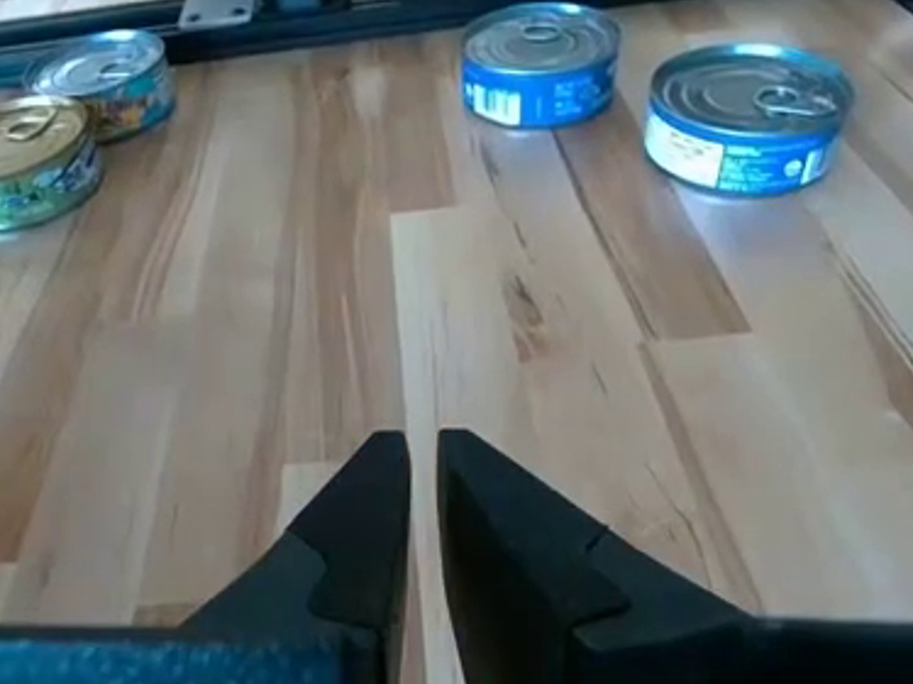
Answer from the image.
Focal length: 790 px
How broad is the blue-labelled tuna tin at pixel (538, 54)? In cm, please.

The true width of the blue-labelled tuna tin at pixel (538, 54) is 7.8 cm.

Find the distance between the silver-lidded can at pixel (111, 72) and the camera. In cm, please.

The silver-lidded can at pixel (111, 72) is at a depth of 46.2 cm.

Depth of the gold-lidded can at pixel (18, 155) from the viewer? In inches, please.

Relative to the camera, the gold-lidded can at pixel (18, 155) sits at a depth of 15.8 in.

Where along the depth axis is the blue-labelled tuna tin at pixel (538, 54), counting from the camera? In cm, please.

The blue-labelled tuna tin at pixel (538, 54) is at a depth of 41.1 cm.

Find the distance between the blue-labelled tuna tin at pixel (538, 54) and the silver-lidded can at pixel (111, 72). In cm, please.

Measured point to point, the blue-labelled tuna tin at pixel (538, 54) and the silver-lidded can at pixel (111, 72) are 24.4 cm apart.

